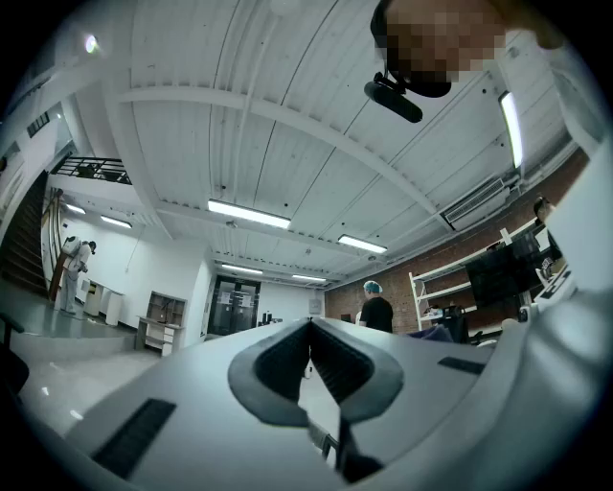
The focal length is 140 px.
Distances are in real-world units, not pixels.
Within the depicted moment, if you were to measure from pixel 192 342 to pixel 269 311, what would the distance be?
2615 millimetres

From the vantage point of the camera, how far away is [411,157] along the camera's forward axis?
1446 mm

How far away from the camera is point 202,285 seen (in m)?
3.316

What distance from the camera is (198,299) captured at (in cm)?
308.7

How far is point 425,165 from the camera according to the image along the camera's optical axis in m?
1.495

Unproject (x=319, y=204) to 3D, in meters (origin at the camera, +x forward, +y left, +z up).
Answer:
(2.317, -0.219, 0.689)

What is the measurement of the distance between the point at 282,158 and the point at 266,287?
4.437 meters

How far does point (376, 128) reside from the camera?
3.976ft

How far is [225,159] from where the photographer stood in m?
1.557

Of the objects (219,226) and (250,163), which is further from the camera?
(219,226)

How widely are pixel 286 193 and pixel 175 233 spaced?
3281 mm

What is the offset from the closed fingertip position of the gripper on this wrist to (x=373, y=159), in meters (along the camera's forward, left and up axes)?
(1.303, -0.757, 1.046)

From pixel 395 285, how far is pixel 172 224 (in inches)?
235.53

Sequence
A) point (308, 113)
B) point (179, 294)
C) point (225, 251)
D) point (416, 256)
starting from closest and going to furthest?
1. point (308, 113)
2. point (179, 294)
3. point (416, 256)
4. point (225, 251)

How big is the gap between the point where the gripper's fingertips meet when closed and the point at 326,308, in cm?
648.7

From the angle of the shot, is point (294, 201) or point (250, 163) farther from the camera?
point (294, 201)

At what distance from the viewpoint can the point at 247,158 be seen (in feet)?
5.191

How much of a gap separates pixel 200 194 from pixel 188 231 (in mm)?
1558

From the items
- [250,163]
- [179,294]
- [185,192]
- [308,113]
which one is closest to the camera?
[308,113]

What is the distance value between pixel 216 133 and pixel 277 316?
5.197 m

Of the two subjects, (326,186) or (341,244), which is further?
(341,244)

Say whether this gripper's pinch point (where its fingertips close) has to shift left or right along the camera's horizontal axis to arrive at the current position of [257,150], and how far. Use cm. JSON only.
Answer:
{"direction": "left", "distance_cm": 59.5}

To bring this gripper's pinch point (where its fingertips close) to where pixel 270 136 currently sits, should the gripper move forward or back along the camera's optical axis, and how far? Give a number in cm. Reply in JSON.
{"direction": "forward", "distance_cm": 124.8}

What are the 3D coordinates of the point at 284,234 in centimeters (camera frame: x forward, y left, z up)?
(290.5, 43.3, 24.4)

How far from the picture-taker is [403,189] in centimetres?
168.2

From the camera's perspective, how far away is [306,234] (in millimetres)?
3100

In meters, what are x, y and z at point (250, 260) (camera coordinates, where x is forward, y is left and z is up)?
(4.376, 1.763, -0.443)
